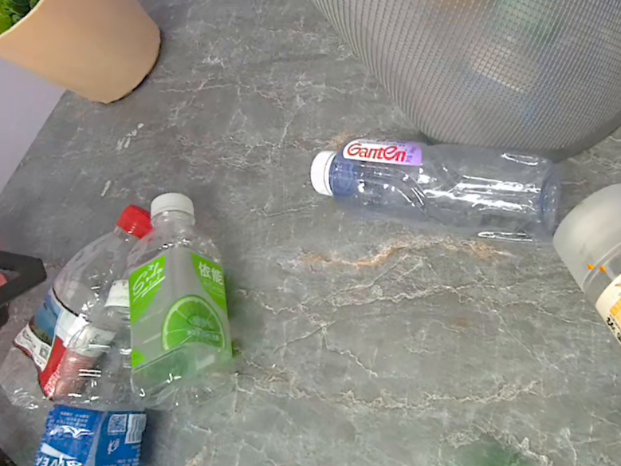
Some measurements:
### Along the viewing direction, how far away is point (x=397, y=185), in inches? Round it.
Seen from the camera, point (x=397, y=185) lies at a depth of 14 inches.

### What distance separates point (x=10, y=205) from the camera, in inches? Round it.
Point (x=10, y=205) has a depth from the camera of 28 inches.

### I'd like the distance from the camera to point (x=44, y=182). Report lengths in inches. Round it.
Point (x=44, y=182) has a depth from the camera of 27 inches.

### What's the straight distance from point (x=10, y=205) over to point (x=477, y=181), in inches? Round it.
Point (x=10, y=205) and point (x=477, y=181) are 22 inches apart.

### What's the distance from my viewpoint to point (x=87, y=116), in inches? Round it.
The camera is separated from point (x=87, y=116) by 27 inches.

### Depth to point (x=193, y=227), please. Report lengths in inches. Round it.
In camera coordinates, point (x=193, y=227) has a depth of 19 inches.

### What depth would a depth sensor at the camera report for point (x=439, y=199), in inches? Round it.
Point (x=439, y=199) has a depth from the camera of 13 inches.

### Distance, point (x=193, y=227) to point (x=87, y=116), in inches? Round it.
A string stretched from point (x=193, y=227) to point (x=87, y=116) would measure 11 inches.

